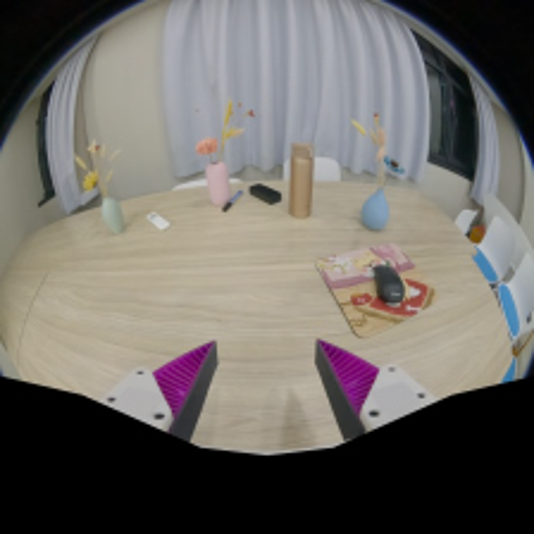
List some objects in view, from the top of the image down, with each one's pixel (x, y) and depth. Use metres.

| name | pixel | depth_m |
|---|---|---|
| dried flower | [208, 146] | 0.502 |
| brown cylindrical bottle | [301, 153] | 0.463 |
| white chair | [325, 170] | 1.111 |
| pink vase | [215, 175] | 0.577 |
| light green vase | [110, 208] | 0.505 |
| blue vase | [375, 210] | 0.496 |
| white remote control | [153, 218] | 0.613 |
| colorful mouse pad | [346, 275] | 0.421 |
| black computer mouse | [389, 287] | 0.354 |

